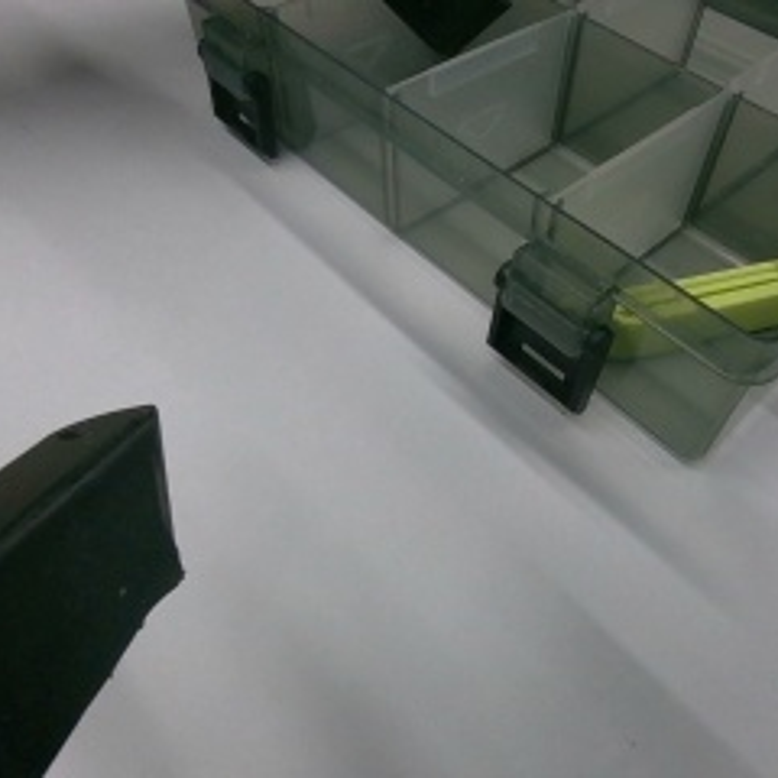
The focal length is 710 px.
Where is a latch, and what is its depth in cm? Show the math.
Position in the image: (552, 306)
Edge pixels: (496, 275), (604, 362)
Span in the image = √((604 - 496)² + (362 - 275)²) = 139 px
Real span ≈ 2.8 cm
Depth = focal length × real span / span in the image = 710 × 2.8 / 139 = 14.3 cm
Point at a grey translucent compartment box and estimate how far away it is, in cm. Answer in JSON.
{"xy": [649, 144], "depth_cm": 15.0}
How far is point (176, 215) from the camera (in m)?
0.192
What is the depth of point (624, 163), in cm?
14.8
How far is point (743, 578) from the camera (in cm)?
13.6
